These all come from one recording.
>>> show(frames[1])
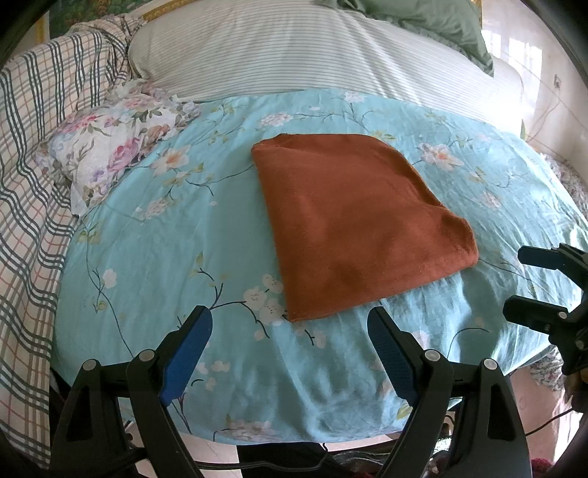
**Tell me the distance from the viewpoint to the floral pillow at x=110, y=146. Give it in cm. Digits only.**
33.2

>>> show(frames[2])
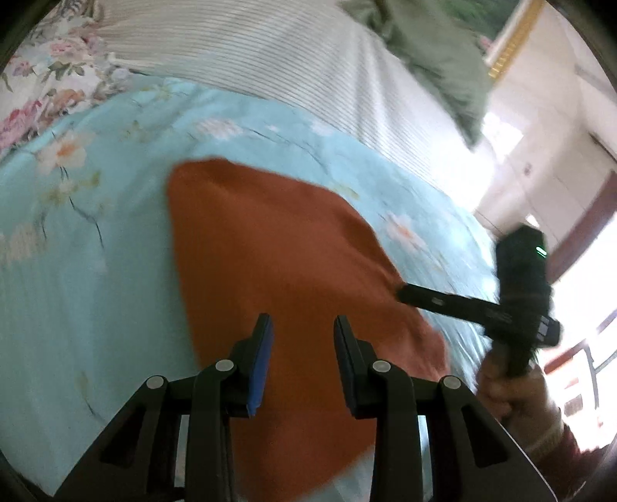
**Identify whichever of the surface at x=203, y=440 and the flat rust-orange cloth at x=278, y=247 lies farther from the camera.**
flat rust-orange cloth at x=278, y=247

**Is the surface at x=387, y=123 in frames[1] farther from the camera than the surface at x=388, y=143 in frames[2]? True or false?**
False

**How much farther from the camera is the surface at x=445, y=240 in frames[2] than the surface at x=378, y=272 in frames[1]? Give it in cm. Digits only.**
27.7

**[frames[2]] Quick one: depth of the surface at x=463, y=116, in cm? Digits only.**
50.6

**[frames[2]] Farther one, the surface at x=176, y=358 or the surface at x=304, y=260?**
surface at x=304, y=260

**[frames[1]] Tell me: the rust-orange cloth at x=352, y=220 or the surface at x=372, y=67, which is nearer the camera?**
rust-orange cloth at x=352, y=220

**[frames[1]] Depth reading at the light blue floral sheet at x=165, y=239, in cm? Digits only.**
26.3

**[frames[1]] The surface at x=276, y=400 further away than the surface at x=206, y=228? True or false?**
False

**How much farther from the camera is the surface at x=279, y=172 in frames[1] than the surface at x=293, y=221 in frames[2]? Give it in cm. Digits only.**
4.5

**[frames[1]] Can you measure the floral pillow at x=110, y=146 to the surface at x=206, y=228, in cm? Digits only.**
34.0

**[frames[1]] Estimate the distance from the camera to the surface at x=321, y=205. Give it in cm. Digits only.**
24.0

